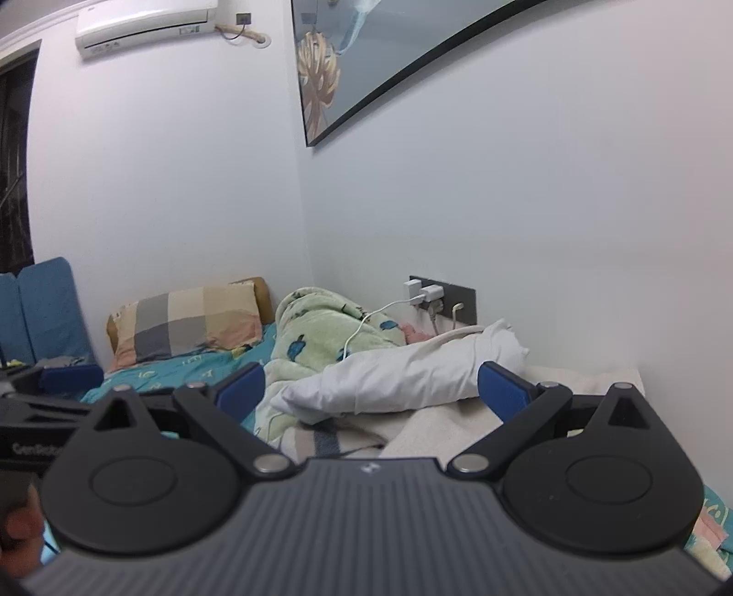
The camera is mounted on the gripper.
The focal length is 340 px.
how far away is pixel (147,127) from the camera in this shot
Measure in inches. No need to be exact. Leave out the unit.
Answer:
52
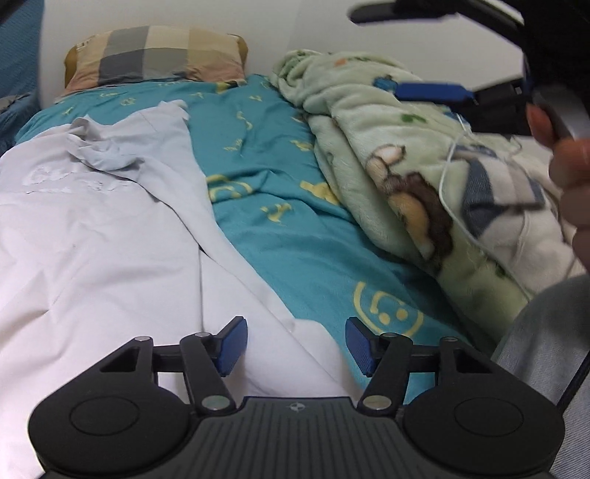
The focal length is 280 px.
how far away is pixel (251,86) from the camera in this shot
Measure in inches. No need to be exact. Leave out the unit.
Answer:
33
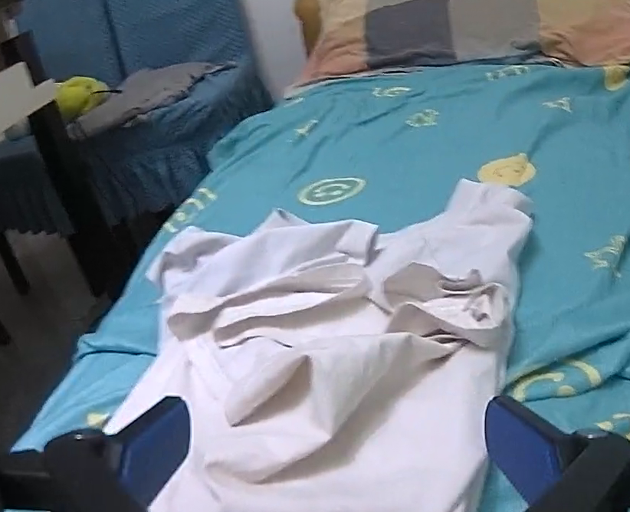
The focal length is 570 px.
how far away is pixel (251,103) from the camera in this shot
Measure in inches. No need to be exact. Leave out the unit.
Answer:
54
